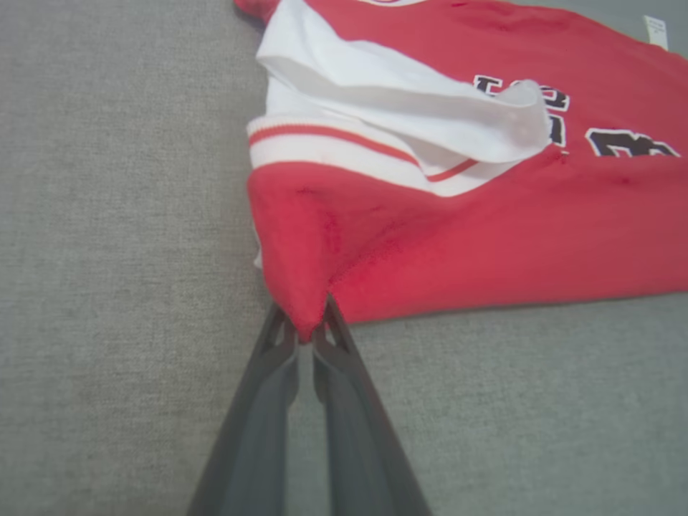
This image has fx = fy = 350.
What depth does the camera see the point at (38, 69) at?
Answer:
Roughly 14.7 cm.
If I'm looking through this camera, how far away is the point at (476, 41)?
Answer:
It's 22.8 cm away.
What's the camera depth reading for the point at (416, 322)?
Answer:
I'd say 14.2 cm.
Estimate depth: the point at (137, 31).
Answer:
It's 17.2 cm away.
